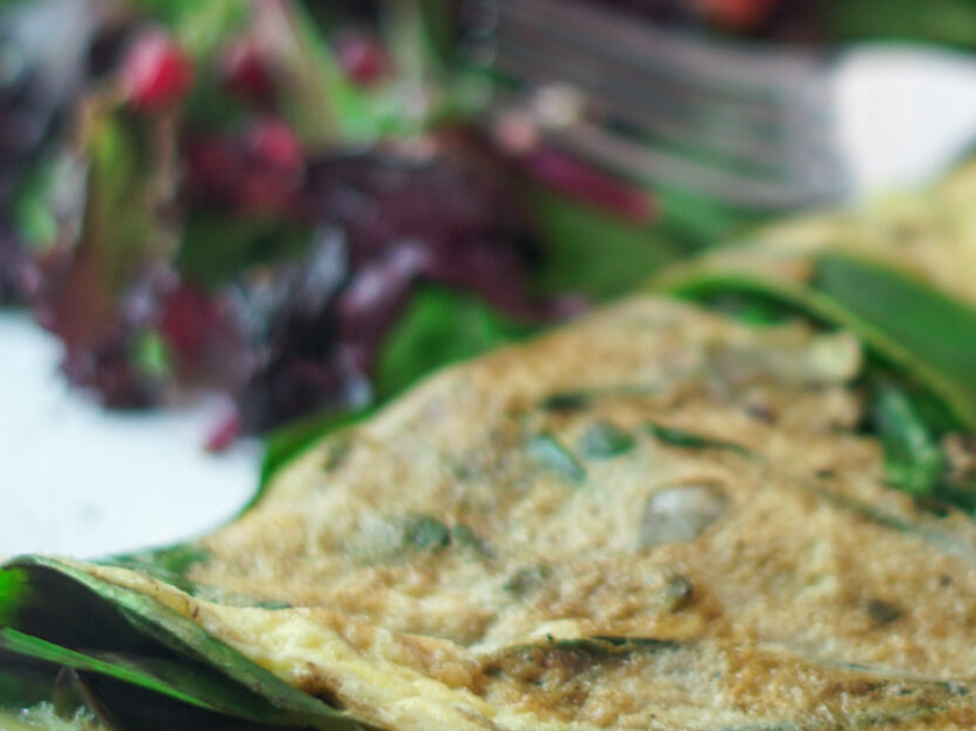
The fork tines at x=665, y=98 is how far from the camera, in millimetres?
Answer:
445 millimetres
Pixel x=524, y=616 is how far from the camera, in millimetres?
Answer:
345 millimetres
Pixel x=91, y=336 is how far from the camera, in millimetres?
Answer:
411 millimetres
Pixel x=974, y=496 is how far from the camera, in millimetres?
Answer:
361 millimetres
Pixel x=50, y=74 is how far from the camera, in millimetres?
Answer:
450 millimetres
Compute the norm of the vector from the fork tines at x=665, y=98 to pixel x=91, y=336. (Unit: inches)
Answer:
3.1 inches
